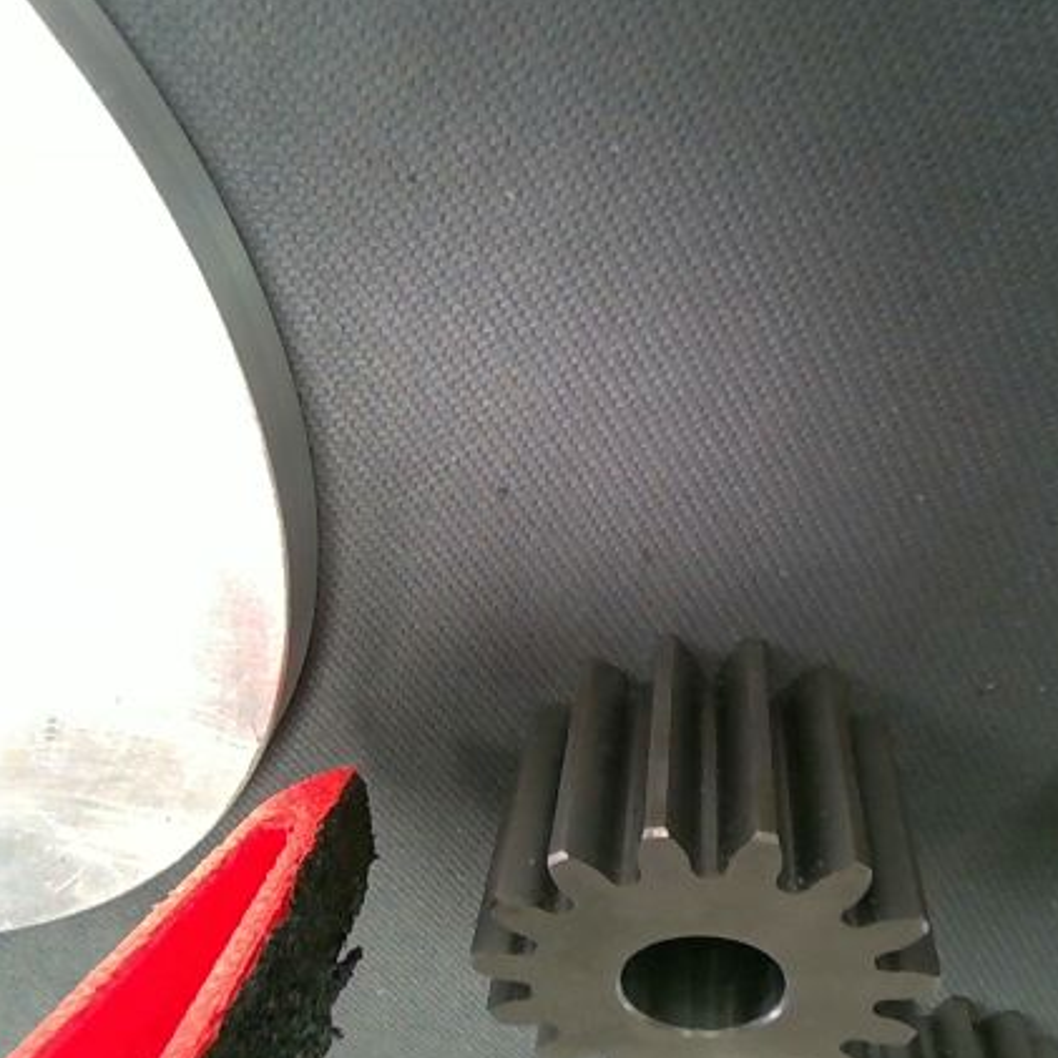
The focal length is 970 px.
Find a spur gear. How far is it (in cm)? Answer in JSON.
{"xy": [702, 918], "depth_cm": 7.8}
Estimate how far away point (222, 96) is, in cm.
6.9
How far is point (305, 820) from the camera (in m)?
0.081
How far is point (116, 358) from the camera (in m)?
0.073
